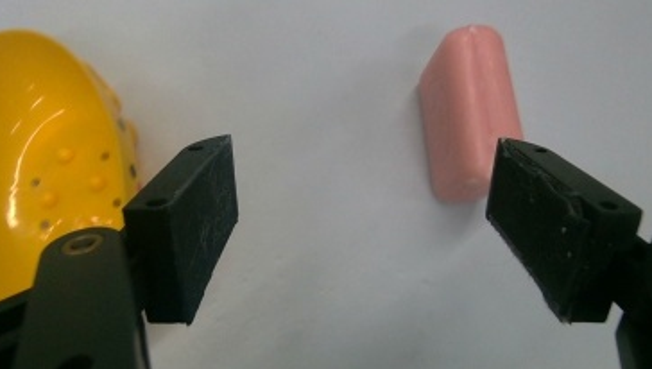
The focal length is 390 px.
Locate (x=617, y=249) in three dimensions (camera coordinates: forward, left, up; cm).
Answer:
(7.1, -5.5, -1.2)

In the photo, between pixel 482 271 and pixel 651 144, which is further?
pixel 651 144

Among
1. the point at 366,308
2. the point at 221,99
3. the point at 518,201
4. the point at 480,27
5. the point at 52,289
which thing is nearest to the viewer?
the point at 52,289

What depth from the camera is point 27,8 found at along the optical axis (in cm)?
22.6

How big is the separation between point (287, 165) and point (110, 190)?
0.277 ft

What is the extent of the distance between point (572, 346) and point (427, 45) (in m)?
0.181

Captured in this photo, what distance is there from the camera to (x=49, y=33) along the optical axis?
22.4cm

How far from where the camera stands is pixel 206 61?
0.223 meters

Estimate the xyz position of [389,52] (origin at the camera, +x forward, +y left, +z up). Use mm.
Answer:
(228, -38, 79)

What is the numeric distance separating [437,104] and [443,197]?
4.8cm

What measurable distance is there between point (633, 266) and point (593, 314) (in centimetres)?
1.4

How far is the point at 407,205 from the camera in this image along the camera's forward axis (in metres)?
0.207

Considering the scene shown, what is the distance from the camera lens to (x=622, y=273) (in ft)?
0.236

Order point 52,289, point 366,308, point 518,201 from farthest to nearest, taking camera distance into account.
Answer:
point 366,308 → point 518,201 → point 52,289

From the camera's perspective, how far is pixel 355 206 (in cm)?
20.6

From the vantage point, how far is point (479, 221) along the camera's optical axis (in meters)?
0.206

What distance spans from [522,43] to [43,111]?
0.262 metres

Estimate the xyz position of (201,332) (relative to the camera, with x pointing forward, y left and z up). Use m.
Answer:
(0.190, 0.059, -0.071)

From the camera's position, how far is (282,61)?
22.5cm

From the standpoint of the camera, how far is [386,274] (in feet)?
0.650

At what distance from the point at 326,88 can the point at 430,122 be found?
6.2cm

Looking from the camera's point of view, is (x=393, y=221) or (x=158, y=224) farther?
(x=393, y=221)
